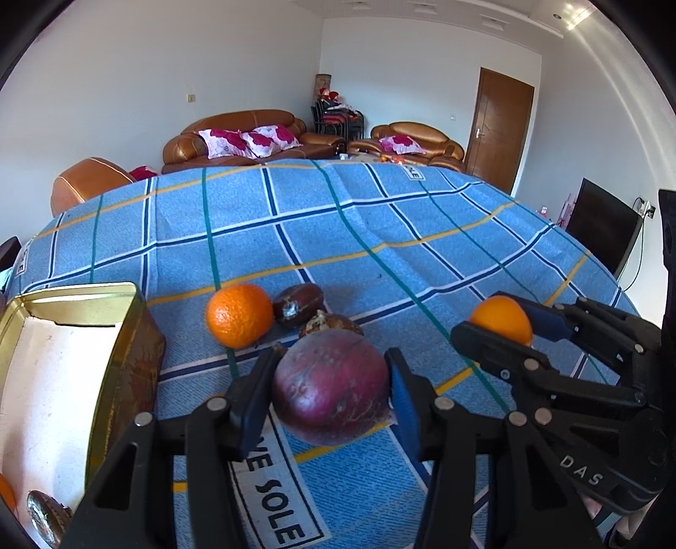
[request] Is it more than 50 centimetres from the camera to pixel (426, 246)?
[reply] No.
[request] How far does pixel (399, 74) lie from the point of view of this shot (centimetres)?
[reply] Around 283.4 centimetres.
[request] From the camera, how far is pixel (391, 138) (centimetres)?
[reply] Pixel (391, 138) sits about 291.7 centimetres away.
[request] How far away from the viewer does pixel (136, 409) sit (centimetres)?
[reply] It's roughly 10.2 centimetres from the lens.
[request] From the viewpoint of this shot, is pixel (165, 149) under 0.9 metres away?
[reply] No.
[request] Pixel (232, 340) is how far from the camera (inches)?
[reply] About 5.9 inches.
